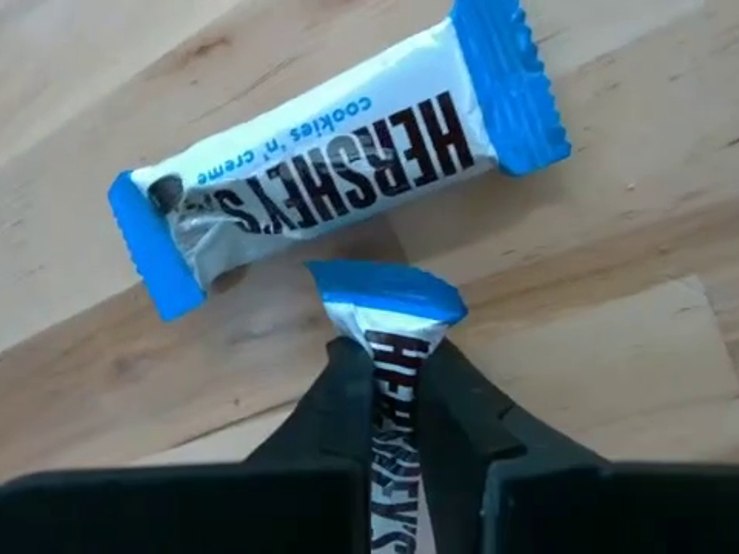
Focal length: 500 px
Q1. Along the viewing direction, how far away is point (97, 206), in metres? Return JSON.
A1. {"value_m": 0.10}

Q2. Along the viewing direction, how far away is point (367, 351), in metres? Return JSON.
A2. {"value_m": 0.09}

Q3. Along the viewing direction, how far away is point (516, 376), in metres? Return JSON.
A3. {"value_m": 0.09}

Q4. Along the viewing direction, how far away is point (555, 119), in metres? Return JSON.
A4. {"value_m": 0.08}

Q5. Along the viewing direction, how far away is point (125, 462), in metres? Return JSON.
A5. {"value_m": 0.11}

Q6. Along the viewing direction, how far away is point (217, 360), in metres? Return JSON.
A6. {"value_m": 0.10}

